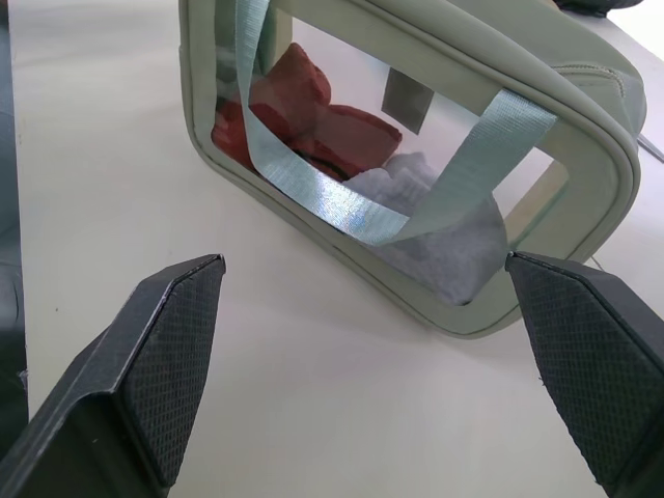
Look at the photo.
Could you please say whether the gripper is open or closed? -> The gripper is open.
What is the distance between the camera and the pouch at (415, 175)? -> 23.4 cm
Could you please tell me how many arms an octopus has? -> An octopus has eight arms.
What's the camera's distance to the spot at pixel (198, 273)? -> 8.2 cm
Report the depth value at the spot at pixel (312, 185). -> 23.0 cm
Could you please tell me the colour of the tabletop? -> White or off-white
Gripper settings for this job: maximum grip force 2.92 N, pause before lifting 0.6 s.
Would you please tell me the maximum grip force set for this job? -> The maximum grip force is set to 2.92 N.
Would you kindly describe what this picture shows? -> A pale green bag with a clear window and a shiny strap lies on a light surface, with red and grey fabric-like items visible inside it and two dark gripper fingers in the foreground.
